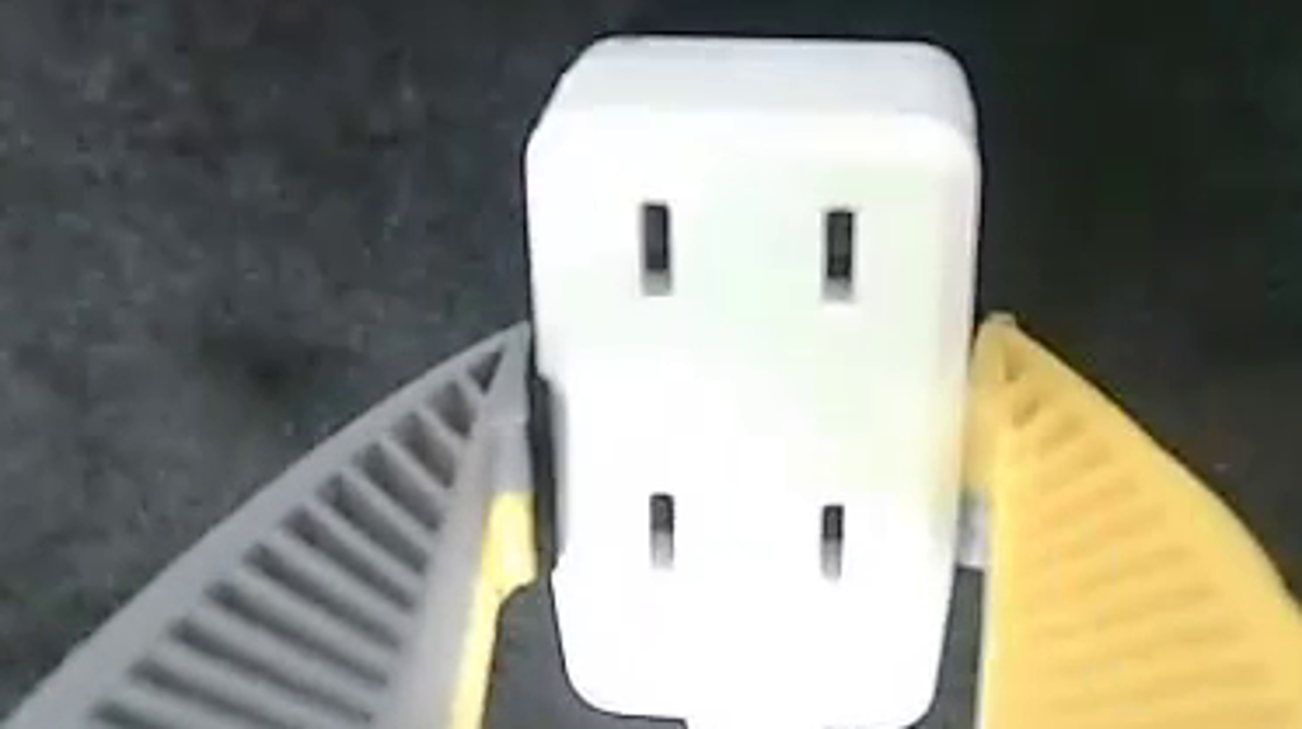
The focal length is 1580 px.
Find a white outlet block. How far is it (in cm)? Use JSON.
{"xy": [755, 333], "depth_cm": 10.8}
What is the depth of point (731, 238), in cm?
10.6
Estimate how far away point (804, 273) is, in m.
0.106
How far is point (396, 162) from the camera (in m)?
0.129
